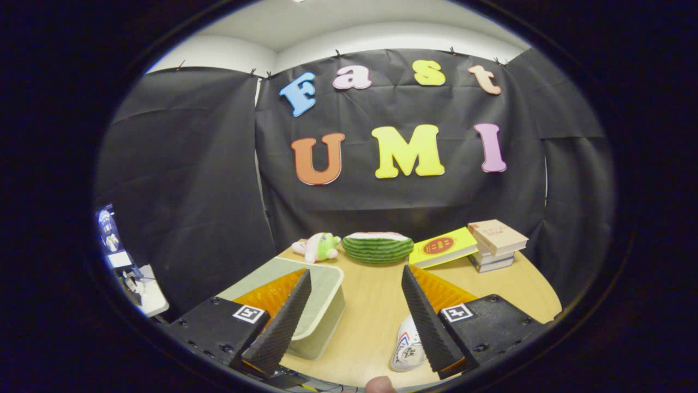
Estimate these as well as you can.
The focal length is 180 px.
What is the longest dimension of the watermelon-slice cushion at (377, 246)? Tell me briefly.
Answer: Somewhere around 280 millimeters.
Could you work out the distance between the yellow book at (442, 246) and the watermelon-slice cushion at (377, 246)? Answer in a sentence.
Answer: My estimate is 255 millimeters.
